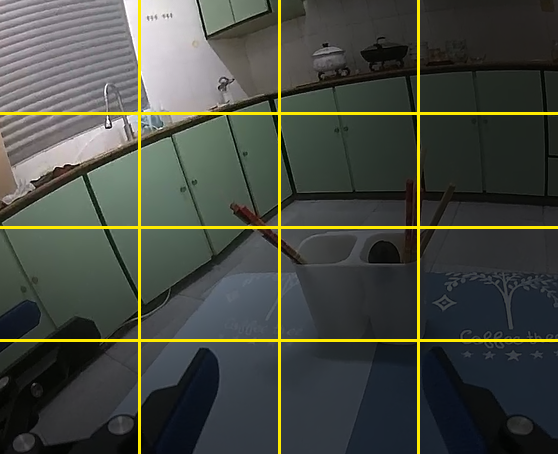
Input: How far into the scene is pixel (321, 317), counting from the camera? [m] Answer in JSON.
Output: {"result_m": 0.43}
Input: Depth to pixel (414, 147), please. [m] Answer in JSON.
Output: {"result_m": 1.93}
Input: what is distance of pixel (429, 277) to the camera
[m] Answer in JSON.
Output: {"result_m": 0.51}
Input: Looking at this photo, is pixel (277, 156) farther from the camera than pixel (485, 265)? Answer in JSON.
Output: {"result": true}
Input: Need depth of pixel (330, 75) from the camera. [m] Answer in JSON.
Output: {"result_m": 2.27}
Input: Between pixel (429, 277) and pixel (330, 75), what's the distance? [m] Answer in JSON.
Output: {"result_m": 2.08}
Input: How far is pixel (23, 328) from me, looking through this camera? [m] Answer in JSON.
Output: {"result_m": 0.18}
